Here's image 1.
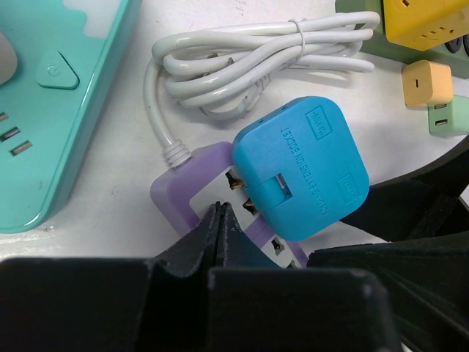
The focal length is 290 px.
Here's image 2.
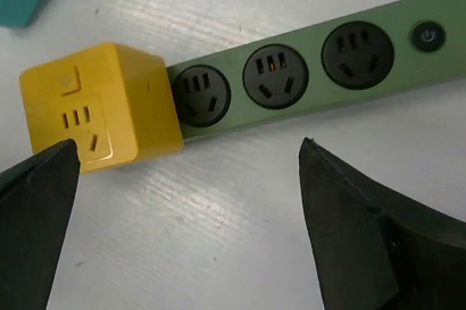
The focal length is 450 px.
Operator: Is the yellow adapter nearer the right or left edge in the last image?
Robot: Left
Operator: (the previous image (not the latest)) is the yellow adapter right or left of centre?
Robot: Right
